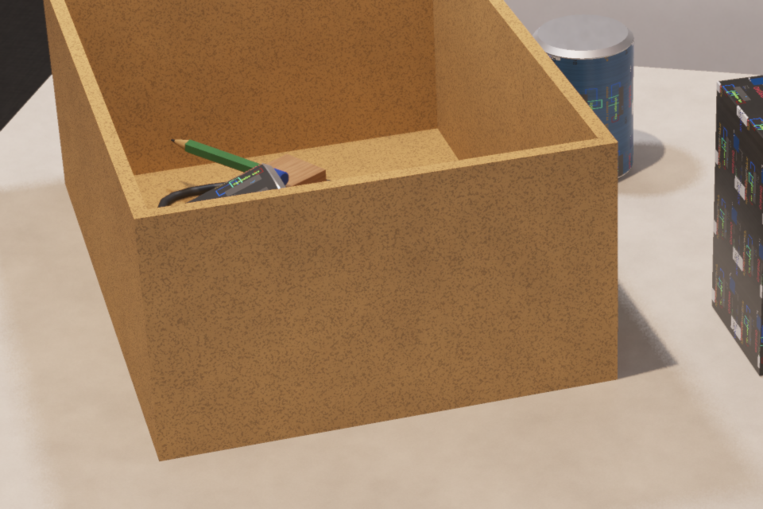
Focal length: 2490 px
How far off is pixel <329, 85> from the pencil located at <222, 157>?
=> 13 centimeters
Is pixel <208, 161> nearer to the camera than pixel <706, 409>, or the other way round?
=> pixel <706, 409>
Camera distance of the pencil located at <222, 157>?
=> 180 centimeters
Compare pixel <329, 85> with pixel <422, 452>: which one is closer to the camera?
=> pixel <422, 452>
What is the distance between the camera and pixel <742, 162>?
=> 157 centimeters
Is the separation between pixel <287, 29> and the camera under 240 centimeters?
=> yep
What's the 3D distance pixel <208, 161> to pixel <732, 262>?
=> 46 centimeters
